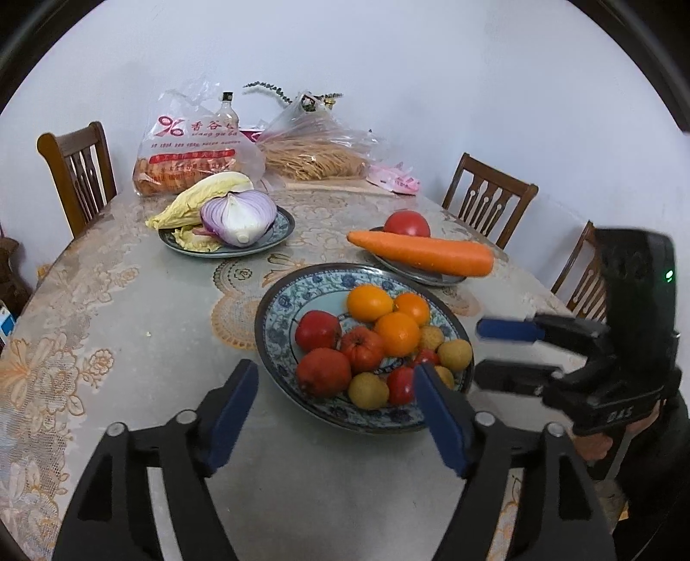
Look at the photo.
Can you tell how far the spot at (377, 504) is from the camera? [millimeters] Answer in JSON.
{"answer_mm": 112}

Straight-line distance, the spot at (235, 331) to the spot at (263, 92)? [millimeters] Answer in JSON.
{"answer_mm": 1048}

The spot at (263, 92) is how far from the camera? [millimeters] Answer in JSON.
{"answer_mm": 796}

Please identify which of the spot at (396, 142) and the spot at (113, 338) is nearest the camera. Answer in JSON.
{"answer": "spot at (113, 338)"}

Measure the spot at (110, 288) to the spot at (113, 338), straight line. [millimeters] Answer in JSON.
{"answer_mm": 76}

